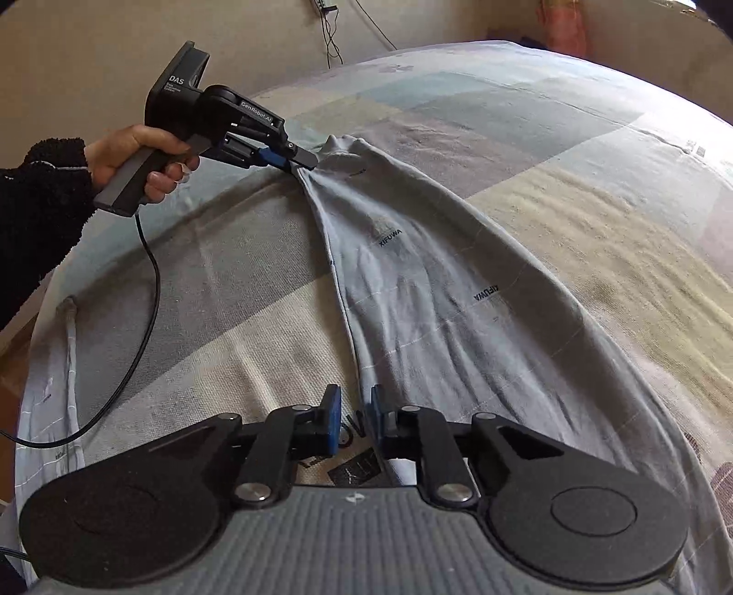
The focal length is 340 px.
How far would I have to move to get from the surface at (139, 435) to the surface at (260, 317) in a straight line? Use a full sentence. The real-world distance between the surface at (139, 435) and the surface at (260, 317) is approximately 12.7 centimeters.
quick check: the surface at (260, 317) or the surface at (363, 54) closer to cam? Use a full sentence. Of the surface at (363, 54) and the surface at (260, 317), the one nearer the lens is the surface at (260, 317).
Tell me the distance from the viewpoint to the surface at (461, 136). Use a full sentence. From the lens, the surface at (461, 136) is about 35.6 centimeters away.
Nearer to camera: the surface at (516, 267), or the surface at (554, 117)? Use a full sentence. Comparing the surface at (516, 267) and the surface at (554, 117), the smaller distance from the camera belongs to the surface at (516, 267).
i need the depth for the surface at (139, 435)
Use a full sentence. The depth of the surface at (139, 435) is 19.7 centimeters.
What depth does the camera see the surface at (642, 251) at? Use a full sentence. The distance between the lens and the surface at (642, 251) is 19.3 centimeters.
